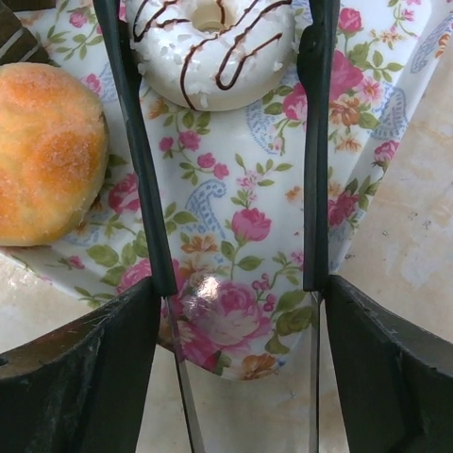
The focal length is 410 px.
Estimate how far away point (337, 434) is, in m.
0.157
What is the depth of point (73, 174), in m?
0.138
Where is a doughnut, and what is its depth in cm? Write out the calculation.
Pixel: (213, 47)
Opposite edges: (135, 55), (293, 55)
Size in pixels = 293 - 135 = 158 px
Physical size ≈ 6.1 cm
Distance from the camera = focal length · physical size / size in pixels = 410 · 6.1 / 158 = 15.8 cm
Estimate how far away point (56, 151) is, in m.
0.135
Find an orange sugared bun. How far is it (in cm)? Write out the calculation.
Pixel: (13, 156)
Opposite edges: (12, 64), (12, 245)
Size in pixels = 245 - 64 = 181 px
Physical size ≈ 6.3 cm
Distance from the camera = focal length · physical size / size in pixels = 410 · 6.3 / 181 = 14.3 cm
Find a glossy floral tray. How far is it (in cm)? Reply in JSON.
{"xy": [229, 153], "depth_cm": 17.4}
